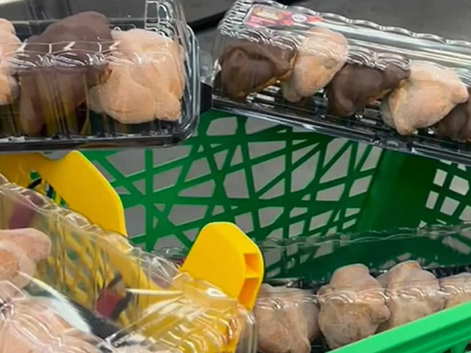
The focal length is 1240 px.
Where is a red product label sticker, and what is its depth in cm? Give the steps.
Location: (277, 17)
Edge pixels: (246, 16), (322, 19)
Span in the image = sqrt((322 - 246)^2 + (19 - 16)^2) = 76 px
Actual span: about 7.7 cm
Depth = focal length * actual span / span in the image = 1240 * 7.7 / 76 = 125.6 cm
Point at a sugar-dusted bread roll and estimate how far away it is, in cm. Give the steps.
Location: (141, 79)
Edge pixels: (120, 121), (164, 36)
Span in the image = sqrt((164 - 120)^2 + (121 - 36)^2) = 96 px
Actual span: about 8.3 cm
Depth = focal length * actual span / span in the image = 1240 * 8.3 / 96 = 107.2 cm
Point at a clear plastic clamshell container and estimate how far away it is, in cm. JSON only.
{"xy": [371, 285], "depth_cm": 117.7}
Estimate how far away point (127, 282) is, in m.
0.938
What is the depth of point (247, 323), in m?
0.873
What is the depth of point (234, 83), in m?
1.170
